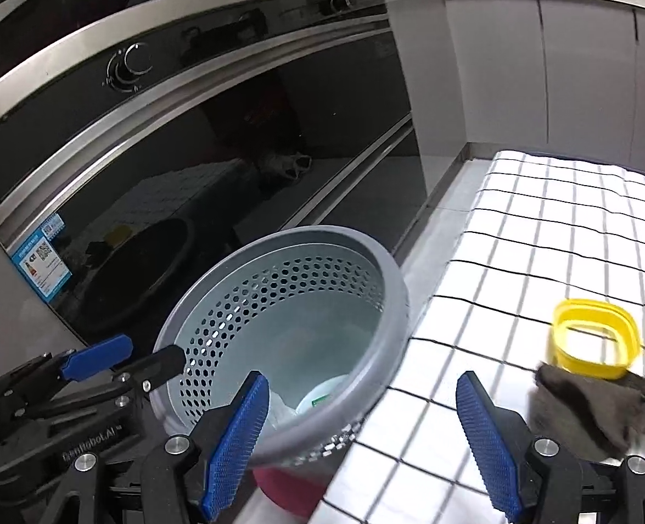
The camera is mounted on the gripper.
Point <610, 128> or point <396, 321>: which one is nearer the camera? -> point <396, 321>
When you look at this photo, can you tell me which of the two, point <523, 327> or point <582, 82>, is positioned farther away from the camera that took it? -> point <582, 82>
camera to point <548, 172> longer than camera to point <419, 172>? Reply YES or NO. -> NO
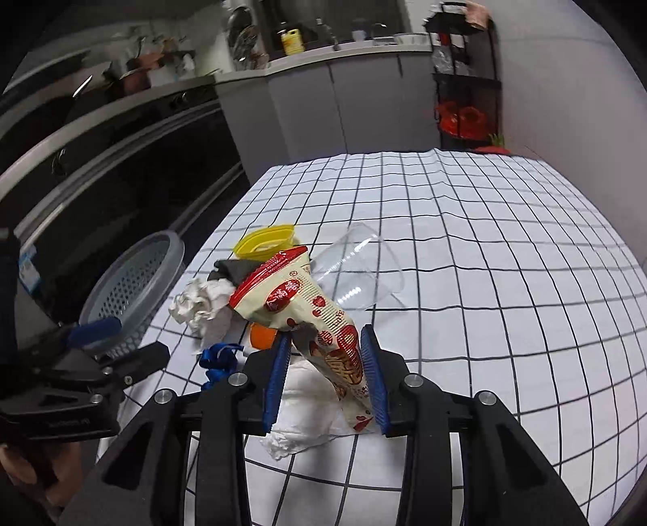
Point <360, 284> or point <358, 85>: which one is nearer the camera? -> point <360, 284>
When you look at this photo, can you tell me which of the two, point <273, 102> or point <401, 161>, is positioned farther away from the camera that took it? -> point <273, 102>
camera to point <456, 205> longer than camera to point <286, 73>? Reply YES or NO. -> NO
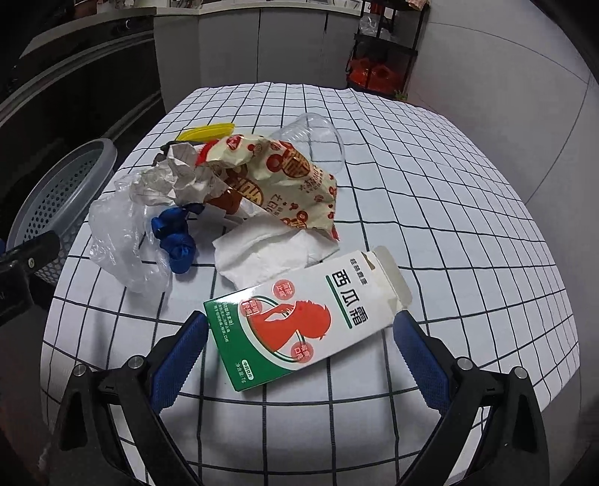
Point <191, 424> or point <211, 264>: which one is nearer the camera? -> point <191, 424>
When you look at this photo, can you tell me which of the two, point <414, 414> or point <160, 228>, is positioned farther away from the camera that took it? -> point <160, 228>
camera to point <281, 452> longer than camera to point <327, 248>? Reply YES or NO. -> NO
